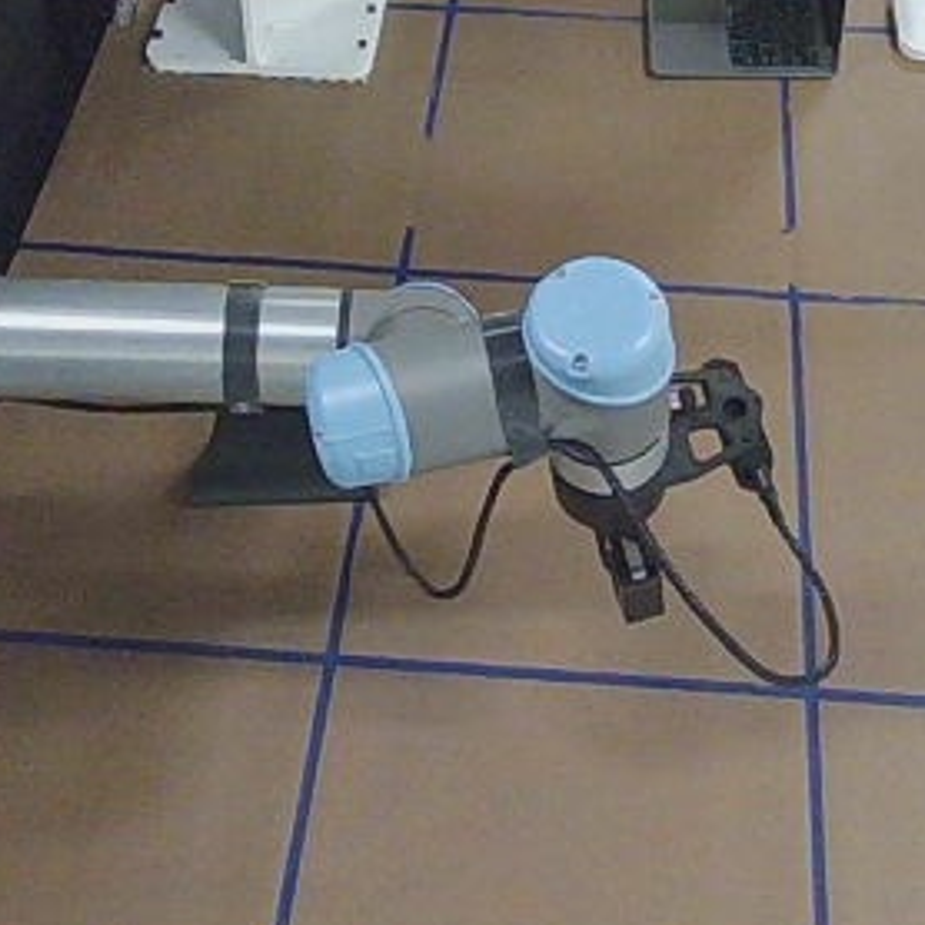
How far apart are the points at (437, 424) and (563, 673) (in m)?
0.46
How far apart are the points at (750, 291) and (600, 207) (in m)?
0.18
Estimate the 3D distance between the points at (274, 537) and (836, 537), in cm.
49.7
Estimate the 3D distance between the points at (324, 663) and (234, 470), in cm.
19.4
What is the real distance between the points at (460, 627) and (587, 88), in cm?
65.0
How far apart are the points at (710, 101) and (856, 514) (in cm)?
52.3
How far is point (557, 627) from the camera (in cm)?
103.9
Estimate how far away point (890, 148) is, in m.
1.35
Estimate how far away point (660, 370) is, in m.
0.63
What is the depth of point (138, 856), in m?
0.94
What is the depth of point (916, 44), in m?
1.44
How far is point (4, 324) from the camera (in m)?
0.73
